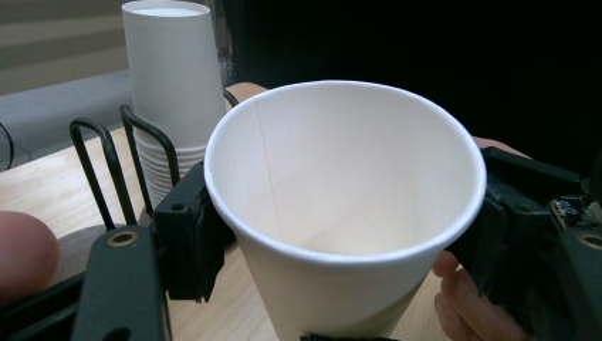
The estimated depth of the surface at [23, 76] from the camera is 1143 mm.
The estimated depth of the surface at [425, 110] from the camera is 94 mm.
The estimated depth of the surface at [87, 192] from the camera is 334 mm.
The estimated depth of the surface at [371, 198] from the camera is 128 mm.
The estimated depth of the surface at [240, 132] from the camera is 96 mm.
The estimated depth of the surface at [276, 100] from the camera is 104 mm.
